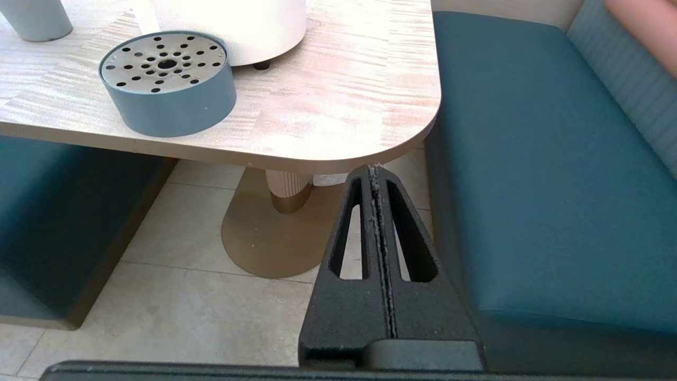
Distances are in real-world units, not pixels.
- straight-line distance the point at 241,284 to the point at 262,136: 773 mm
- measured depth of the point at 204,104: 331 mm
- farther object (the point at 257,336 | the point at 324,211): the point at 324,211
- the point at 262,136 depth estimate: 344 mm
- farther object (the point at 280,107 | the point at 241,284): the point at 241,284
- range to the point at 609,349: 620 mm
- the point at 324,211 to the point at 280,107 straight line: 830 mm
